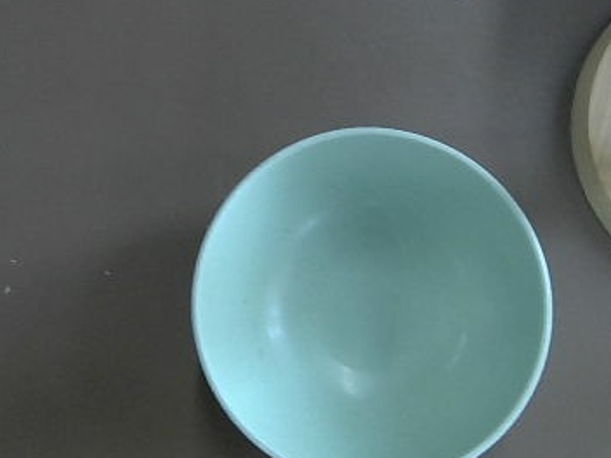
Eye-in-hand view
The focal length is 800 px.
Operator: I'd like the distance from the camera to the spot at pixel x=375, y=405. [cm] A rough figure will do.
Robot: 34 cm.
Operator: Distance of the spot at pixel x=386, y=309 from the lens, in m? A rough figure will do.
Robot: 0.35 m.
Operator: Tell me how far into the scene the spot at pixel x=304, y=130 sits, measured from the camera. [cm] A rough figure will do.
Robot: 37 cm.
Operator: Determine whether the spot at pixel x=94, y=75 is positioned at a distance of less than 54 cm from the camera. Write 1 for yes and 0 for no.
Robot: 1
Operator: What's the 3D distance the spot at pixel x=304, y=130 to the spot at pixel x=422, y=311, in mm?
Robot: 99 mm.
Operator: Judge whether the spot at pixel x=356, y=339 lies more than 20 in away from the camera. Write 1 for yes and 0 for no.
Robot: 0
